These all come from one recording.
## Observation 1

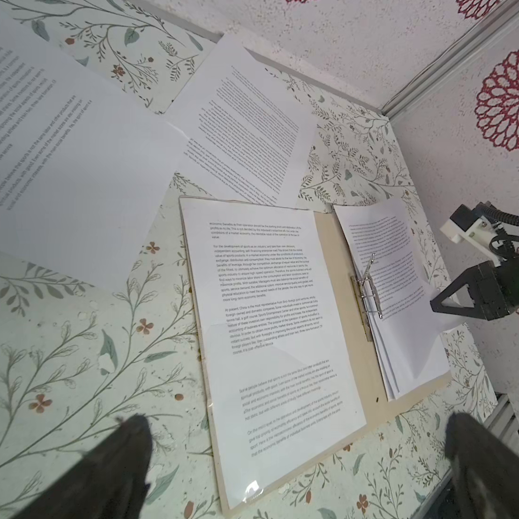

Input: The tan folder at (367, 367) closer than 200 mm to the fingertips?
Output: No.
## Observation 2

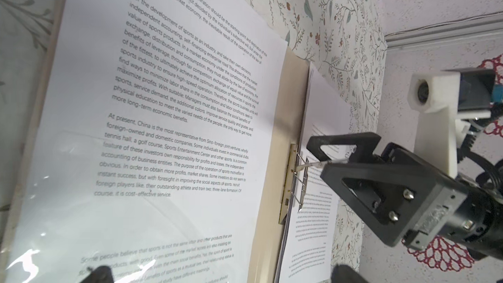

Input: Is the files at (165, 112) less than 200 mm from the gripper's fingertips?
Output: Yes.
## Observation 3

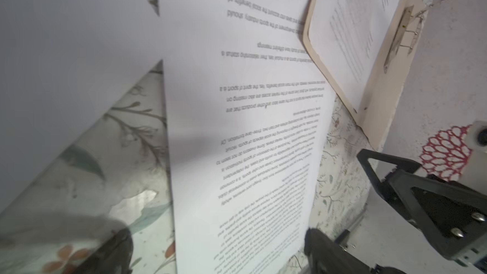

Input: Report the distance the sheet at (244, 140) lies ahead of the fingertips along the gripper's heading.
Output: Approximately 57 mm.
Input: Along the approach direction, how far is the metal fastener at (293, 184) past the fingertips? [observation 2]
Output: That'd be 195 mm.
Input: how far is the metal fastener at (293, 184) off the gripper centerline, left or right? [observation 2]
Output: Probably 93 mm to the right.
